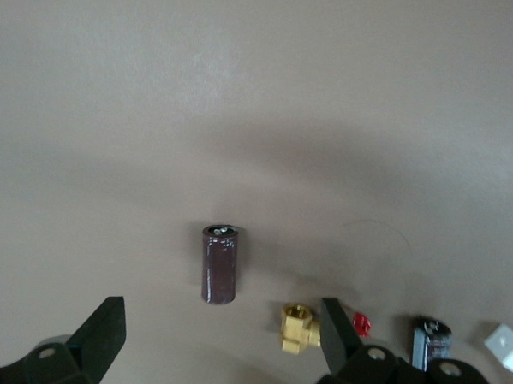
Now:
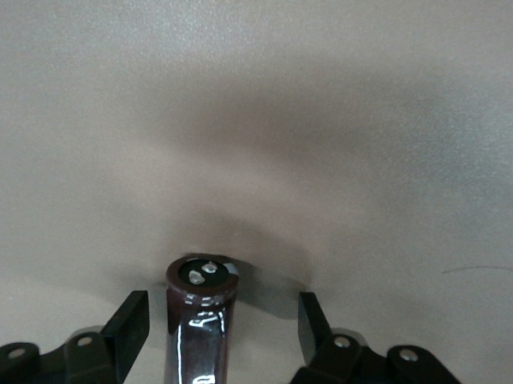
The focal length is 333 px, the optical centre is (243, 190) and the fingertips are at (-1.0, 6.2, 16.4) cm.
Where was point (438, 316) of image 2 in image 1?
[344, 252]
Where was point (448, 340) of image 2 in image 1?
[351, 266]
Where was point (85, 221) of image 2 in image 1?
[157, 210]
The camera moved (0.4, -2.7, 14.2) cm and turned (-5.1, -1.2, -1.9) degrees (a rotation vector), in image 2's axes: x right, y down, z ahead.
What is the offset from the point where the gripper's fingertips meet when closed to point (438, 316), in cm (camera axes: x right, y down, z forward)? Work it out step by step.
In image 1: (344, 252)
Lens distortion: small
Corrected for the turn = (344, 252) rotated by (5.1, 1.2, 1.9) degrees = (349, 225)
Shift in y = 225 - 316 = -91 px
Pixels from centre = 225 - 190 = 35 px
Depth = (focal length * move down - pixels from centre * move ahead) / shift = (333 * (-2.7) - 35 * 14.2) / (-91) = (-899.1 - 497) / (-91) = -1396.1 / (-91) = 15.3 cm
Right of the camera = (x - centre x) * depth / focal length = (438 - 243) * 15.3 / 333 = 9.0 cm
Down from the camera = (y - centre y) * depth / focal length = (316 - 190) * 15.3 / 333 = 5.8 cm
Offset = (right, down, depth) - fingertips = (9.0, 5.8, 15.3) - (-1.0, 6.2, 16.4) = (10.0, -0.4, -1.1) cm
Between the fingers? no
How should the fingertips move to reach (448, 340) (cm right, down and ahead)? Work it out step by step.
In image 1: (351, 266)
Lens distortion: small
Corrected for the turn = (351, 266) rotated by (5.1, 1.2, 1.9) degrees = (355, 239)
Shift in y = 239 - 340 = -101 px
Pixels from centre = 239 - 190 = 49 px
Depth = (focal length * move down - pixels from centre * move ahead) / shift = (333 * (-2.7) - 49 * 14.2) / (-101) = (-899.1 - 695.8) / (-101) = -1594.9 / (-101) = 15.8 cm
Right of the camera = (x - centre x) * depth / focal length = (448 - 243) * 15.8 / 333 = 9.7 cm
Down from the camera = (y - centre y) * depth / focal length = (340 - 190) * 15.8 / 333 = 7.1 cm
Offset = (right, down, depth) - fingertips = (9.7, 7.1, 15.8) - (-1.0, 6.2, 16.4) = (10.7, 0.9, -0.6) cm
Between the fingers? no
